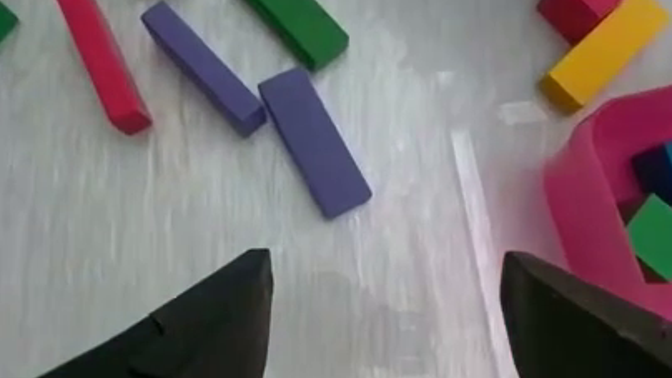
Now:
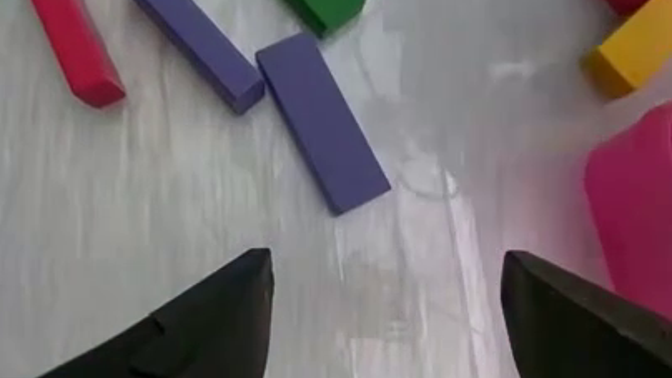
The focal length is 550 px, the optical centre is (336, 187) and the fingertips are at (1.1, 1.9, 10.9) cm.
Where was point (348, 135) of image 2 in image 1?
[336, 151]
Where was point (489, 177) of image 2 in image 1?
[459, 183]
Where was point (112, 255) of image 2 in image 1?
[141, 258]
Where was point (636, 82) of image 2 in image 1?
[582, 101]
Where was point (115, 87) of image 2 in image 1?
[144, 117]
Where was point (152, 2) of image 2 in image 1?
[173, 47]
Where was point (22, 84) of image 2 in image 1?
[69, 117]
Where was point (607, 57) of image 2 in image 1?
[557, 80]
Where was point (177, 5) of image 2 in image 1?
[193, 49]
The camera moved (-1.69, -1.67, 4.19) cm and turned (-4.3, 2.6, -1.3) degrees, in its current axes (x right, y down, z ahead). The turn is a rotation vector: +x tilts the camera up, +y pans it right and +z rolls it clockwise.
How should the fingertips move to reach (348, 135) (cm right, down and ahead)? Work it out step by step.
Match in image 1: (336, 151)
Lens distortion: small
With the camera's turn undone = (336, 151) rotated by (4.3, -2.6, 1.3) degrees = (312, 109)
Disparity in x = 312 - 348 = -36 px
Pixels from centre = 312 - 336 = -24 px
Depth = (focal length * move right - pixels from centre * move ahead) / disparity = (550 * (-1.69) - (-24) * 4.19) / (-36) = (-929.5 - (-100.56)) / (-36) = -828.94 / (-36) = 23.0 cm
Right of the camera = (x - centre x) * depth / focal length = (348 - 336) * 23.0 / 550 = 0.5 cm
Down from the camera = (y - centre y) * depth / focal length = (135 - 187) * 23.0 / 550 = -2.2 cm
From the fingertips = (right, down, depth) - fingertips = (0.5, -2.2, 23.0) - (1.1, 1.9, 10.9) = (-0.6, -4.1, 12.1) cm
If I closed now, would that point be between the fingertips? no
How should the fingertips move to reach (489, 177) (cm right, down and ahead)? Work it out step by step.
Match in image 1: (459, 183)
Lens distortion: small
With the camera's turn undone = (459, 183) rotated by (4.3, -2.6, 1.3) degrees = (434, 144)
Disparity in x = 434 - 489 = -55 px
Pixels from centre = 434 - 336 = 98 px
Depth = (focal length * move right - pixels from centre * move ahead) / disparity = (550 * (-1.69) - 98 * 4.19) / (-55) = (-929.5 - 410.62) / (-55) = -1340.12 / (-55) = 24.4 cm
Right of the camera = (x - centre x) * depth / focal length = (489 - 336) * 24.4 / 550 = 6.8 cm
Down from the camera = (y - centre y) * depth / focal length = (177 - 187) * 24.4 / 550 = -0.4 cm
From the fingertips = (right, down, depth) - fingertips = (6.8, -0.4, 24.4) - (1.1, 1.9, 10.9) = (5.7, -2.3, 13.5) cm
If I closed now, would that point be between the fingertips? no
